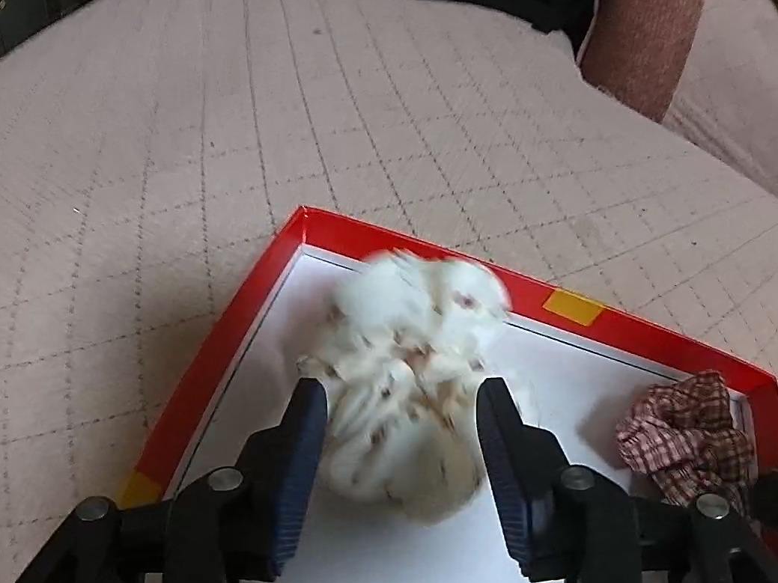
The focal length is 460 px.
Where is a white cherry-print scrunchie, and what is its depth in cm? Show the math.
Position in the image: (415, 379)
Edges: (379, 502), (416, 256)
Size in pixels = sqrt((416 - 379)^2 + (502 - 256)^2) = 249 px
Physical size ≈ 7.8 cm
Depth = focal length * physical size / size in pixels = 460 * 7.8 / 249 = 14.4 cm
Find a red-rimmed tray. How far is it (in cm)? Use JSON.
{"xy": [228, 356], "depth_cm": 15.9}
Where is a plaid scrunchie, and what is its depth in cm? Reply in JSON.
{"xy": [688, 438], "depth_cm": 14.8}
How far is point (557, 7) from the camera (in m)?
0.449
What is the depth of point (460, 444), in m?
0.129
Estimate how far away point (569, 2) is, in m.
0.443
